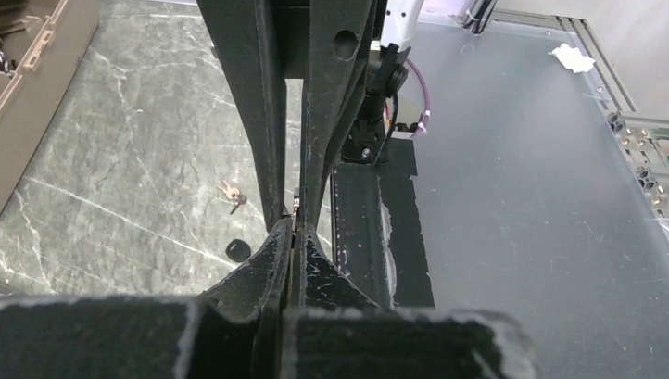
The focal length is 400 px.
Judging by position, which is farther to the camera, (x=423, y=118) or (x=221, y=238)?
(x=423, y=118)

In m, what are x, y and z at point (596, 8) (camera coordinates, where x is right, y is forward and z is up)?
(0.580, 0.902, 0.401)

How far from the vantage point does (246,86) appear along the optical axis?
0.138 m

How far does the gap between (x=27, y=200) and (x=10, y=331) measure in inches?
22.13

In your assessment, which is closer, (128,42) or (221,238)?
(221,238)

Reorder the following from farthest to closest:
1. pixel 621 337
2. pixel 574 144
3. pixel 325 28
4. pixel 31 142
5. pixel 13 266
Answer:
pixel 574 144
pixel 621 337
pixel 31 142
pixel 13 266
pixel 325 28

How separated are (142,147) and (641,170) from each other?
2.562ft

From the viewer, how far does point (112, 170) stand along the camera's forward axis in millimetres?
512

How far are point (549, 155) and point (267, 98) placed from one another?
64.4 cm

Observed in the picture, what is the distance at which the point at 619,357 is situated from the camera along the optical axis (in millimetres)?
504

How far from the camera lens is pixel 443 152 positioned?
24.58 inches

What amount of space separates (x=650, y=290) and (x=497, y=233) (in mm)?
217

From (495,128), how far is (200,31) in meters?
0.527

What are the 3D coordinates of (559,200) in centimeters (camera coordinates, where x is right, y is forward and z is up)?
(33.8, 61.7, -1.7)

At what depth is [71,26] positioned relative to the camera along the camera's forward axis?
538 millimetres

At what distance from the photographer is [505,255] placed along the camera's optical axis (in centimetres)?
55.0

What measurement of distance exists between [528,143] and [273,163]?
2.053 feet

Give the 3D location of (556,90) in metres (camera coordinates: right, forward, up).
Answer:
(0.410, 0.755, 0.184)

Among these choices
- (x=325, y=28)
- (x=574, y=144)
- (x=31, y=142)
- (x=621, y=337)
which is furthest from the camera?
(x=574, y=144)

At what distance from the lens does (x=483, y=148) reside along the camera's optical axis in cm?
64.5

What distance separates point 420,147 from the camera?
2.033 ft

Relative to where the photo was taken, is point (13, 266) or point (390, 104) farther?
point (390, 104)

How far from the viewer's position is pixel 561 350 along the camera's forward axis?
49.3cm
